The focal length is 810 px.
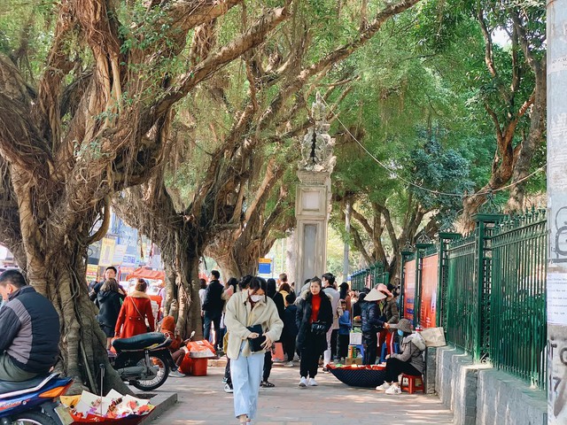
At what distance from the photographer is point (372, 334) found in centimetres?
1430

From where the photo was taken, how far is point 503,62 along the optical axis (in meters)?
19.3

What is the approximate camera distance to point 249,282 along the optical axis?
8.68m

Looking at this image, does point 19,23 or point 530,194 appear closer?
point 19,23

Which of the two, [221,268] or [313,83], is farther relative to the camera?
[221,268]

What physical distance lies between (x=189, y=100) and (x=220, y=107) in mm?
1510

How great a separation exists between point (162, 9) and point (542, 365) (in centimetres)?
549

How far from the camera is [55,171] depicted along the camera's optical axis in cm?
945

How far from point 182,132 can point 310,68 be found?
308cm

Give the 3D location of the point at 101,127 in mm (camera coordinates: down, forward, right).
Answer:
(-937, 8859, -1995)

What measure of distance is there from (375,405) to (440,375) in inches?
41.0

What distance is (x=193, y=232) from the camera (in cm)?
1725

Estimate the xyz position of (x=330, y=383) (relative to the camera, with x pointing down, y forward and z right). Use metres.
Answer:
(2.86, 13.51, 0.78)

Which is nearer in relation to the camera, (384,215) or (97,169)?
(97,169)

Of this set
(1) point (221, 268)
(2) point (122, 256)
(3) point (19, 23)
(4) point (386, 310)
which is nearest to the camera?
(3) point (19, 23)

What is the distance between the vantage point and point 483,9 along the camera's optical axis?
17.3m

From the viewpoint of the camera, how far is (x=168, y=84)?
954 centimetres

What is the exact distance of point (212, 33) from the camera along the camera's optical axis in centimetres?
1148

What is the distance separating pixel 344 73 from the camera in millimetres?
22203

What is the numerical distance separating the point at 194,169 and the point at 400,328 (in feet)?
28.6

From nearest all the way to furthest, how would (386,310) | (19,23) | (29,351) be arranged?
(29,351) → (19,23) → (386,310)

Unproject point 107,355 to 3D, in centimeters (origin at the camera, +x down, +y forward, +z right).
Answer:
(176, 995, -216)

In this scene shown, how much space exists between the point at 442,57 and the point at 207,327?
9.05 meters
